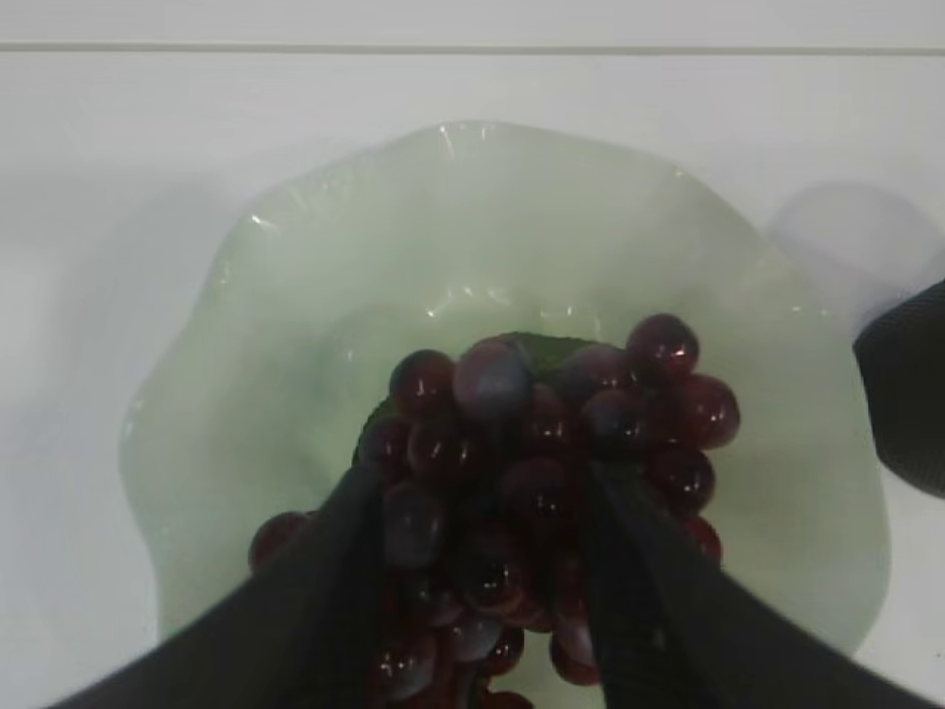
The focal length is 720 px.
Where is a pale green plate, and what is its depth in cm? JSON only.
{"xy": [454, 235], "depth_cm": 26.3}
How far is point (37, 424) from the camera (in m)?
0.253
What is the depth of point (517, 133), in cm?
25.0
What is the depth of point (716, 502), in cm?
24.4
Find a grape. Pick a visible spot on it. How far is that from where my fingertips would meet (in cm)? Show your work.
Where the fingertips would meet: pixel (487, 521), depth ≈ 12.0 cm
Grape: pixel (415, 516), depth ≈ 15.9 cm
Ahead = object depth - fingertip depth = 15.9 - 12.0 = 3.9 cm
Right of the fingertips ≈ -1.5 cm
Down from the fingertips ≈ 0.9 cm
Distance = √(ahead² + right² + down²) = √(3.9² + (-1.5)² + 0.9²) = 4.3 cm
